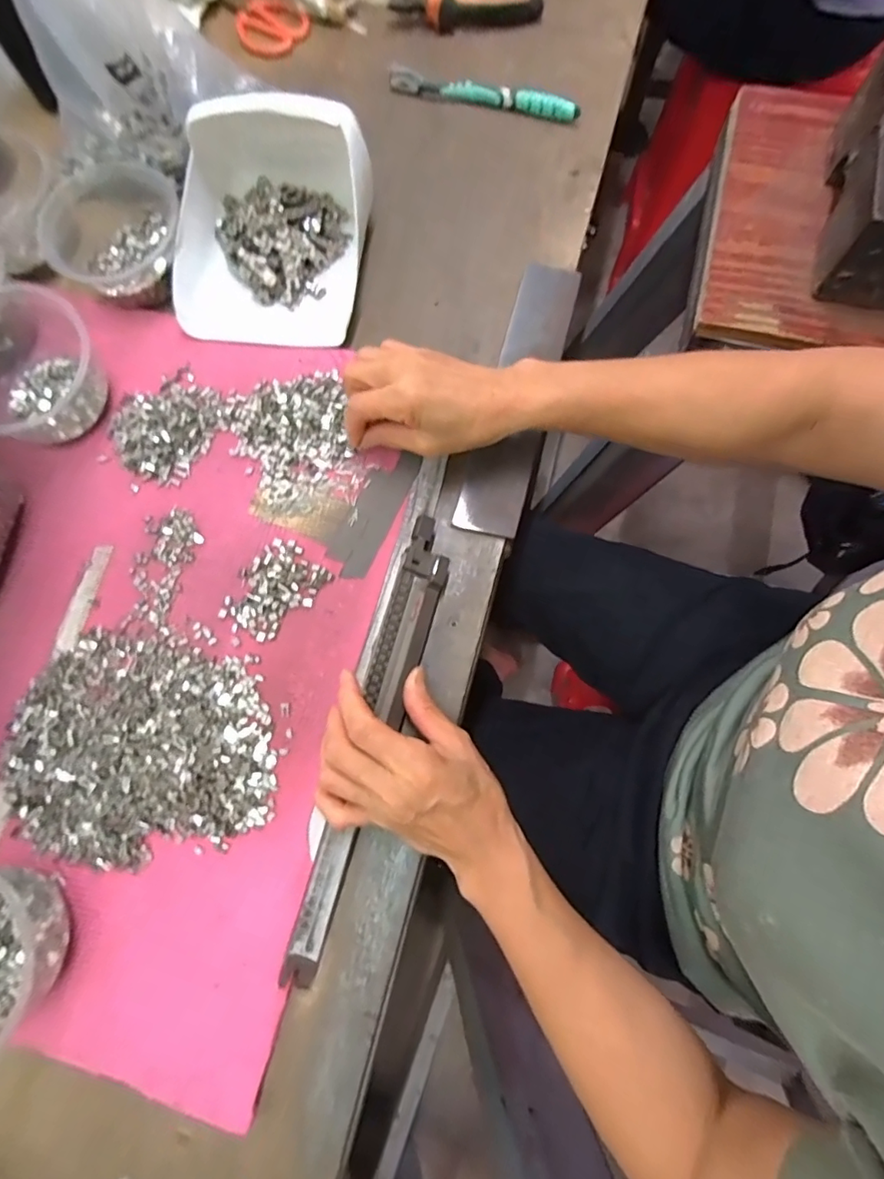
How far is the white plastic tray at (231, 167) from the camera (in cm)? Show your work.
Edge pixels: (274, 91), (274, 346)
Actual span parallel to the image plane ≈ 20.6 cm
Span in pixels = 346 - 91 = 255 px
Focal length ≈ 530 px
Depth = focal length · actual span / span in pixels = 530 · 20.6 / 255 = 42.8 cm
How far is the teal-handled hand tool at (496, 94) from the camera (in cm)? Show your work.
Edge pixels: (389, 78), (580, 112)
Actual span parallel to the image plane ≈ 18.7 cm
Span in pixels = √((580 - 389)² + (112 - 78)²) = 194 px
Depth = focal length · actual span / span in pixels = 530 · 18.7 / 194 = 51.1 cm
